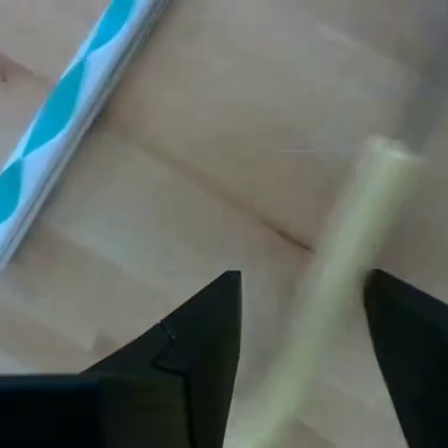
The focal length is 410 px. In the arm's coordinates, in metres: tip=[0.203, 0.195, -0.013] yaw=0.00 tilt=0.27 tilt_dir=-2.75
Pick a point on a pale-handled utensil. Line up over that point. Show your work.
Pale-handled utensil: at (345, 249)
Going straight down, the gripper lands at: (313, 290)
Error right in the image ~ 0.007 m
Error up in the image ~ 0.016 m
Image right, in the arm's axes = (cos(yaw), sin(yaw)) = (cos(0.00), sin(0.00)) = (1.000, 0.000)
Image up, in the arm's axes = (-sin(yaw), cos(yaw)) = (0.000, 1.000)
Move = error right * image right + error up * image up = 0.007 * (1.000, 0.000) + 0.016 * (0.000, 1.000) = (0.007, 0.016) m
Target = tip + move = (0.203, 0.195) + (0.007, 0.016) = (0.210, 0.211) m
Distance to move = sqrt(0.007**2 + 0.016**2) = 0.017 m
Lined up already (within 0.02 m)? 0.017 < 0.02, so yes
